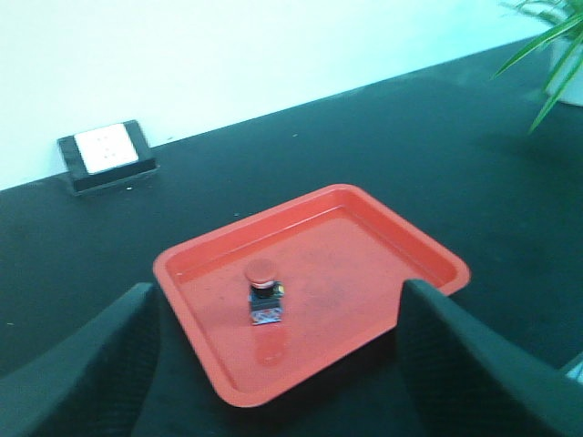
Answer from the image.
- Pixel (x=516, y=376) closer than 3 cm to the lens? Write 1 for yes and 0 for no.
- 0
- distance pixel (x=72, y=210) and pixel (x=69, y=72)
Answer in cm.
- 24 cm.
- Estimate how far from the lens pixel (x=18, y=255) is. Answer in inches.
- 26 in.
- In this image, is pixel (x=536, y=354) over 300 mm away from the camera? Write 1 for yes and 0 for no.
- 1
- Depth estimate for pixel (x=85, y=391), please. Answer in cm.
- 8 cm.
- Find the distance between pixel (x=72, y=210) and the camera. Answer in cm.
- 75 cm.
